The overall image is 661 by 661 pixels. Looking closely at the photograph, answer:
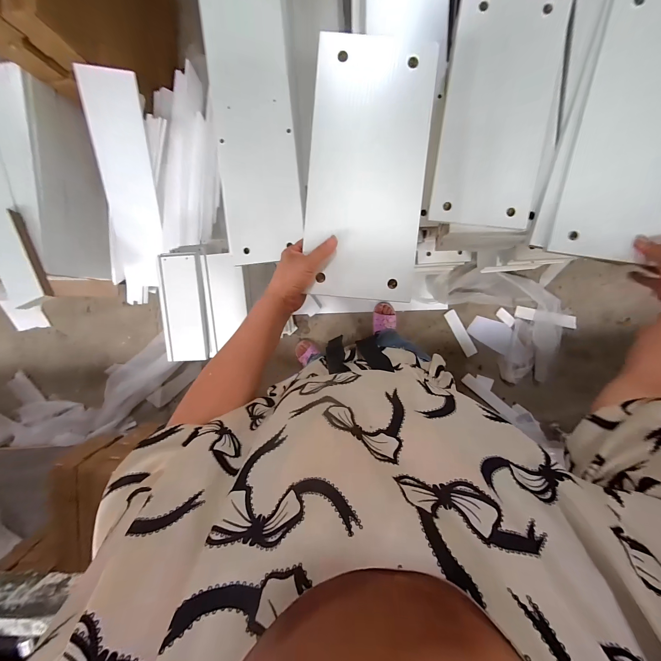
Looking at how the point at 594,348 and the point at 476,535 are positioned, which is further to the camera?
the point at 594,348

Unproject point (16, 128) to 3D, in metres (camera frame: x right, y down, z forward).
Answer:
(-1.036, -0.665, 0.920)

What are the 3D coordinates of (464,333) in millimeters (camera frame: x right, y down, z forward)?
(603, 15, 1258)

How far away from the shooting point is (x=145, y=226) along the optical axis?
3.533 feet

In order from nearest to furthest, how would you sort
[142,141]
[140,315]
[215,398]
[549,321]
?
1. [215,398]
2. [142,141]
3. [549,321]
4. [140,315]

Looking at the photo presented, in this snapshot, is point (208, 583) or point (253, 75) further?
point (253, 75)

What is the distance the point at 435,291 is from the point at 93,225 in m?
1.47

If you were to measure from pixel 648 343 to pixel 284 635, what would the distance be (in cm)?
47.2

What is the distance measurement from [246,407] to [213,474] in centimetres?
10.6

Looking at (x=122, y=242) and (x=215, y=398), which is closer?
(x=215, y=398)

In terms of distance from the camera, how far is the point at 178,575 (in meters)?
0.14

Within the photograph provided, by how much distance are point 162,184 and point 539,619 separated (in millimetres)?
1340

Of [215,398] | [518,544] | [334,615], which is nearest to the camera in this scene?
[334,615]

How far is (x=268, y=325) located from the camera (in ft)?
1.23

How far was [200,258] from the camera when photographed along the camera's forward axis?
0.78 metres

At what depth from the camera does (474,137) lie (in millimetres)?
474

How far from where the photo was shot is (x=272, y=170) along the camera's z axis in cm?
58.3

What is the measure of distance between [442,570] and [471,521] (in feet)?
0.15

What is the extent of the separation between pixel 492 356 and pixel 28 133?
6.334 feet

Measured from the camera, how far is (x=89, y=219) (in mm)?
1146

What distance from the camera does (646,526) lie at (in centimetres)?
16.4

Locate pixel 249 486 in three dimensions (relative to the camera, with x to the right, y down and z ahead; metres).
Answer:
(-0.052, 0.101, 0.180)

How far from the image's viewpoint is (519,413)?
130.9 centimetres
